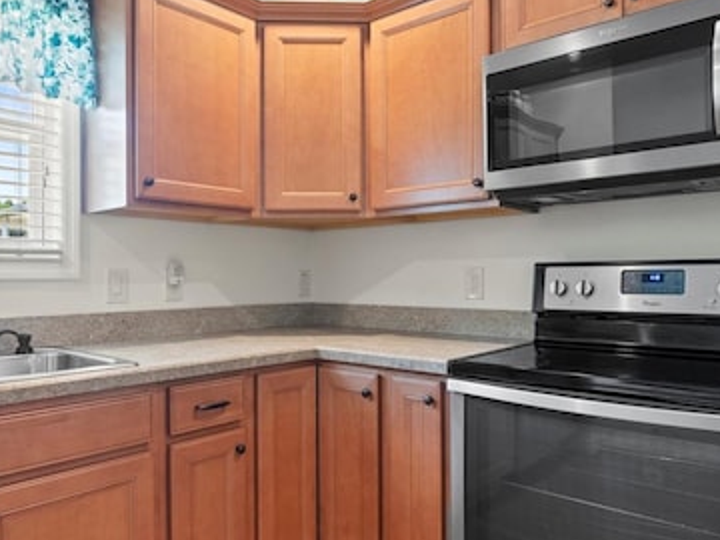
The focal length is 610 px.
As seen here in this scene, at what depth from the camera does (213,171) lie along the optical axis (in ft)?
7.13

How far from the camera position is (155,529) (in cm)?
162

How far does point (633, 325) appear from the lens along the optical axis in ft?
6.34

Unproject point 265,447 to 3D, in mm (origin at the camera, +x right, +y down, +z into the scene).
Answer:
(-306, 566, 1917)

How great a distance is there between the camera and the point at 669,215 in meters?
1.99

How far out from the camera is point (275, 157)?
7.65 ft

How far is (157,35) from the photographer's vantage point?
2.01m

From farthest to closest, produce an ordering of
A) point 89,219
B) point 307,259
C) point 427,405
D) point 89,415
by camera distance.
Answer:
1. point 307,259
2. point 89,219
3. point 427,405
4. point 89,415

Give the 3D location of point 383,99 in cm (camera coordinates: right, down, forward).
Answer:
(8, -64, 229)

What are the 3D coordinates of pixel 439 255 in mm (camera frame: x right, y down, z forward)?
(319, -60, 2507)

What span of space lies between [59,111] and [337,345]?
1277mm

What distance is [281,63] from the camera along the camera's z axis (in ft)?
7.68

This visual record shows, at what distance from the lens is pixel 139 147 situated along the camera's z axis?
77.0 inches

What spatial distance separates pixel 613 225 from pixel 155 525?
1714 millimetres

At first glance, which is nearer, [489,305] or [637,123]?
[637,123]

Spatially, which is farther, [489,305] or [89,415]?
[489,305]

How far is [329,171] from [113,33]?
88 cm

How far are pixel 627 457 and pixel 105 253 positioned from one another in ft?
5.92

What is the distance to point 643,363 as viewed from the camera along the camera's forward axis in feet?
5.72

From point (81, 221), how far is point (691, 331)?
2.02 m

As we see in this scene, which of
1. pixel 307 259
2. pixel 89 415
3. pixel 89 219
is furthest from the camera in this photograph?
pixel 307 259

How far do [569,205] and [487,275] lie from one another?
40 cm

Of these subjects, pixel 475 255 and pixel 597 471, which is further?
pixel 475 255
